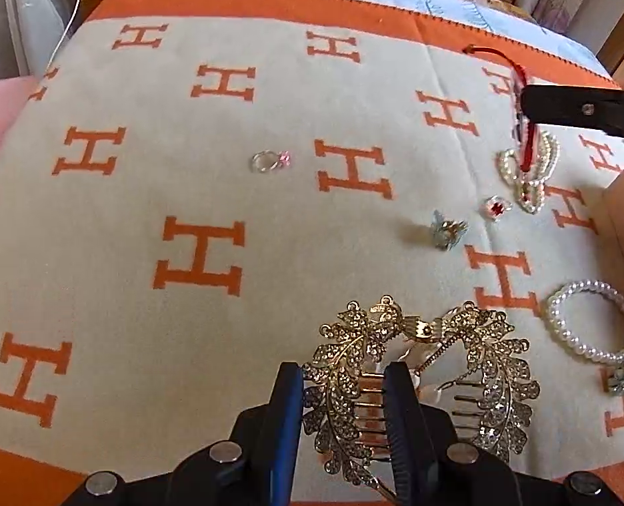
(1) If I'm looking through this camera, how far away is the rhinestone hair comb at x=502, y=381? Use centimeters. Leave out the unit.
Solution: 12.4
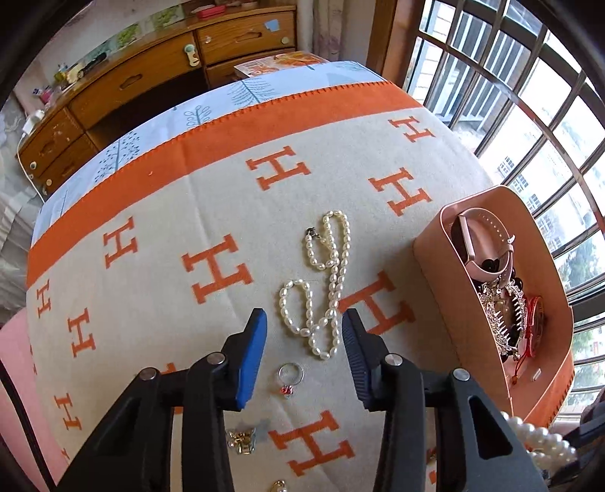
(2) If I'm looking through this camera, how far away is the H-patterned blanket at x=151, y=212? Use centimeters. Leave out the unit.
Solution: 18.9
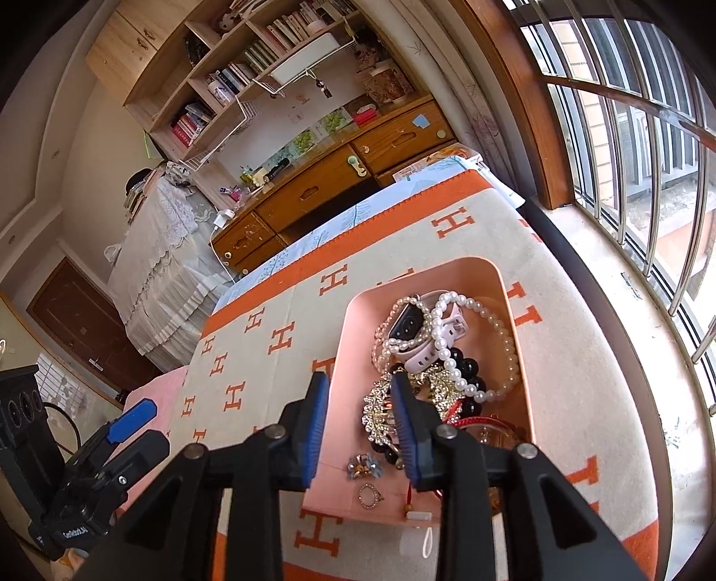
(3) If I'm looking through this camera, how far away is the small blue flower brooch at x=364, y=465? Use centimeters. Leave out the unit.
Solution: 16.6
